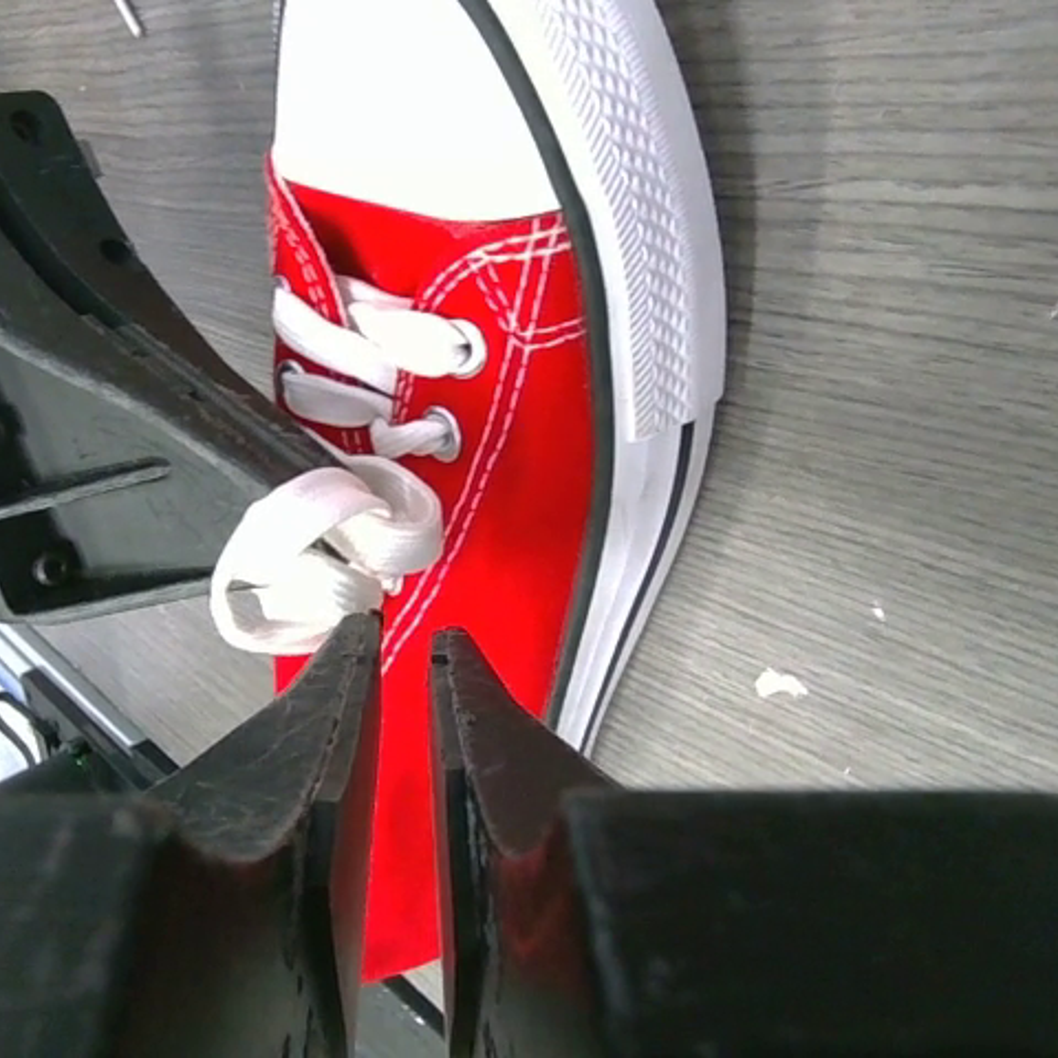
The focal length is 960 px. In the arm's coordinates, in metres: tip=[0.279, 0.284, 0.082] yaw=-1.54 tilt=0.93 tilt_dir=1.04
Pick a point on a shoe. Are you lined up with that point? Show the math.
Shoe: at (501, 298)
Going straight down, the gripper lands at: (543, 575)
Gap right in the picture ~ -0.007 m
Gap up in the picture ~ 0.048 m
Picture right, in the arm's axes = (cos(yaw), sin(yaw)) = (cos(-1.54), sin(-1.54)) = (0.031, -1.000)
Picture up, in the arm's axes = (-sin(yaw), cos(yaw)) = (1.000, 0.031)
Move = gap right * picture right + gap up * picture up = -0.007 * (0.031, -1.000) + 0.048 * (1.000, 0.031) = (0.048, 0.008) m
Target = tip + move = (0.279, 0.284) + (0.048, 0.008) = (0.327, 0.292) m
Distance to move = sqrt(0.048**2 + 0.008**2) = 0.049 m
Lined up (within 0.02 m)? 0.049 >= 0.02, so no
